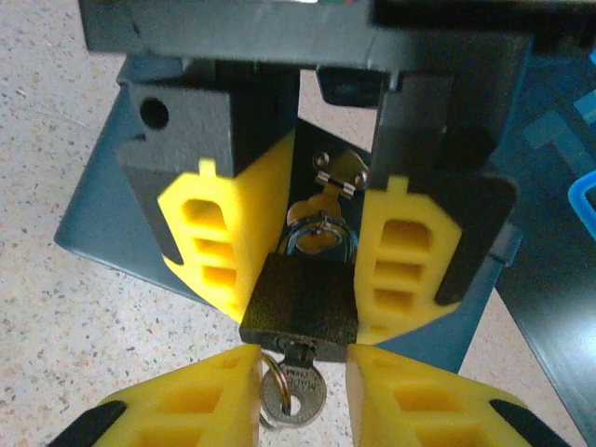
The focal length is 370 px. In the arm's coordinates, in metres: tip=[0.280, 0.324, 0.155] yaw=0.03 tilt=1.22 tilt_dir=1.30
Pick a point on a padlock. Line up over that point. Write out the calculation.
Padlock: pixel (303, 298)
Going straight down, the gripper lands at: (304, 362)
Offset right in the image ≈ -0.006 m
Offset up in the image ≈ 0.014 m
Image right, in the arm's axes = (cos(yaw), sin(yaw)) = (cos(0.03), sin(0.03)) = (1.000, 0.030)
Image up, in the arm's axes = (-sin(yaw), cos(yaw)) = (-0.030, 1.000)
Move = offset right × image right + offset up × image up = -0.006 × (1.000, 0.030) + 0.014 × (-0.030, 1.000) = (-0.006, 0.014) m
New position = tip + move = (0.280, 0.324) + (-0.006, 0.014) = (0.274, 0.338) m
Distance to move = √((-0.006)² + 0.014²) = 0.015 m
Lined up already (within 0.02 m)? 0.015 < 0.02, so yes
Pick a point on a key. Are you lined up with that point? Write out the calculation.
Key: pixel (297, 391)
Going straight down, the gripper lands at: (304, 362)
Offset right in the image ≈ -0.001 m
Offset up in the image ≈ -0.007 m
Image right, in the arm's axes = (cos(yaw), sin(yaw)) = (cos(0.03), sin(0.03)) = (1.000, 0.030)
Image up, in the arm's axes = (-sin(yaw), cos(yaw)) = (-0.030, 1.000)
Move = offset right × image right + offset up × image up = -0.001 × (1.000, 0.030) + (-0.007) × (-0.030, 1.000) = (-0.001, -0.007) m
New position = tip + move = (0.280, 0.324) + (-0.001, -0.007) = (0.279, 0.317) m
Distance to move = √((-0.001)² + (-0.007)²) = 0.007 m
Lined up (within 0.02 m)? 0.007 < 0.02, so yes
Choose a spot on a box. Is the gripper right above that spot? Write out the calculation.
Box: pixel (102, 213)
Going straight down, the gripper lands at: (304, 362)
Offset right in the image ≈ -0.053 m
Offset up in the image ≈ 0.053 m
Image right, in the arm's axes = (cos(yaw), sin(yaw)) = (cos(0.03), sin(0.03)) = (1.000, 0.030)
Image up, in the arm's axes = (-sin(yaw), cos(yaw)) = (-0.030, 1.000)
Move = offset right × image right + offset up × image up = -0.053 × (1.000, 0.030) + 0.053 × (-0.030, 1.000) = (-0.055, 0.051) m
New position = tip + move = (0.280, 0.324) + (-0.055, 0.051) = (0.225, 0.375) m
Distance to move = √((-0.055)² + 0.051²) = 0.075 m
Lined up (within 0.02 m)? 0.075 ≥ 0.02, so no
